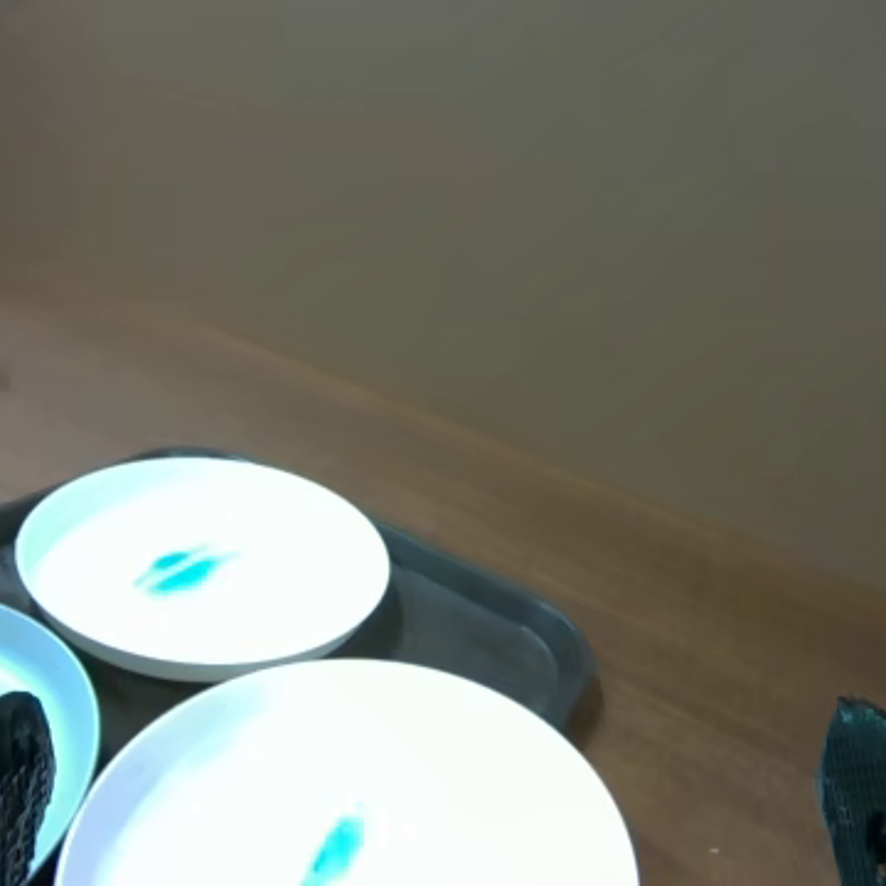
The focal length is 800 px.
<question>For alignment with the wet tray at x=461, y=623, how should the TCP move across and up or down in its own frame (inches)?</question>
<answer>0.5 inches to the right, then 7.8 inches down</answer>
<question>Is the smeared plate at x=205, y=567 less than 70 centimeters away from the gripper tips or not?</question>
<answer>yes</answer>
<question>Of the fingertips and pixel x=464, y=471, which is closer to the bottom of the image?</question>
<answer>the fingertips</answer>
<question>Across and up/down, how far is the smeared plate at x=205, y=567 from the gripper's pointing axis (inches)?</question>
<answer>4.9 inches to the left, then 6.6 inches down</answer>
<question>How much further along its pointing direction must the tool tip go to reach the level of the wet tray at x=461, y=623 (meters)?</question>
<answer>0.281 meters</answer>
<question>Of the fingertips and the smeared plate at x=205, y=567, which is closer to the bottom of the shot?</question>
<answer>the fingertips</answer>
